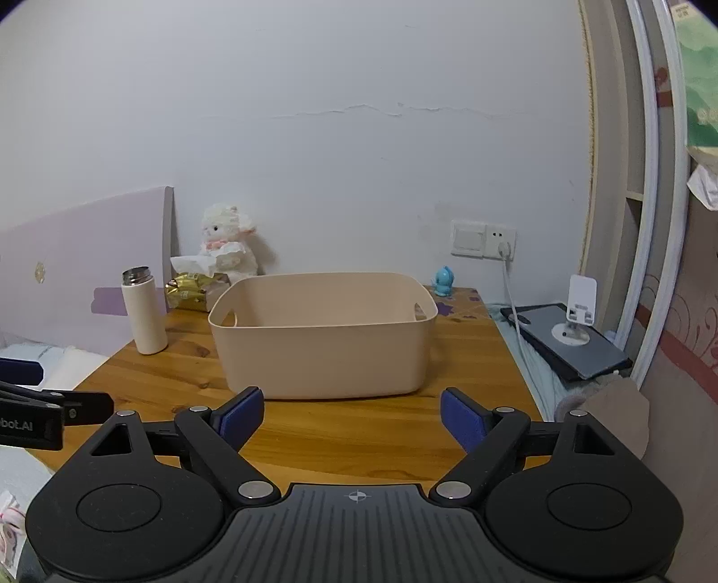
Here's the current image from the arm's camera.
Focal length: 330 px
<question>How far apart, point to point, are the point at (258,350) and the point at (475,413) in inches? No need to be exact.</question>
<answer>roughly 13 inches</answer>
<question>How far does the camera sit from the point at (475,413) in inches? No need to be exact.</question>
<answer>Around 4 inches.</answer>
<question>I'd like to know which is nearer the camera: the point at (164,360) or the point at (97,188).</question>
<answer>The closer one is the point at (164,360).</answer>
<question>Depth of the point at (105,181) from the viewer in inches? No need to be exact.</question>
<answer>Looks like 33 inches.</answer>
